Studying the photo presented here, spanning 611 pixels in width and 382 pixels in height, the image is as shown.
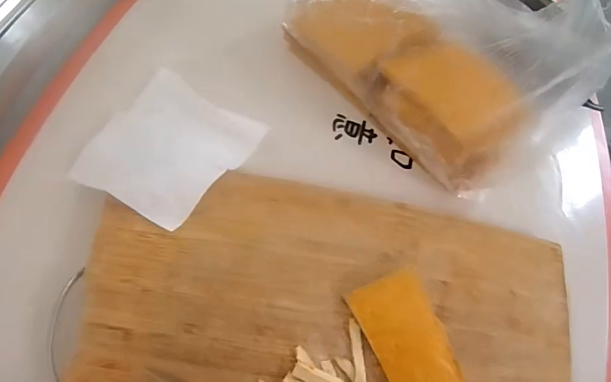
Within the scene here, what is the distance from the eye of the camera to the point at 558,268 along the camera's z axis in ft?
1.402

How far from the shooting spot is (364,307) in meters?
0.351

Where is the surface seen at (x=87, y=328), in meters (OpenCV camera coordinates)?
(-0.175, 0.105, 0.302)

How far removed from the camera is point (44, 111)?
0.436m

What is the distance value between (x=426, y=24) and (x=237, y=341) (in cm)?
31.2

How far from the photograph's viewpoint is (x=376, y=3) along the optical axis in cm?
35.7

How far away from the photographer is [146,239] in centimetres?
35.2

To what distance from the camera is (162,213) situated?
0.363 metres

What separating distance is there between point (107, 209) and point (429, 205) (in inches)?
12.35

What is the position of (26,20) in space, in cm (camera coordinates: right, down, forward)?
(-34.3, -24.4, 44.5)

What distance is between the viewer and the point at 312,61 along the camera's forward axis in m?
0.502

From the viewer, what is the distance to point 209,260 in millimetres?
354

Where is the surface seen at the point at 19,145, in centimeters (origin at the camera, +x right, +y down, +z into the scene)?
(-31.6, -6.8, 41.0)

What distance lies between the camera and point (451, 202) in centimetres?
44.7
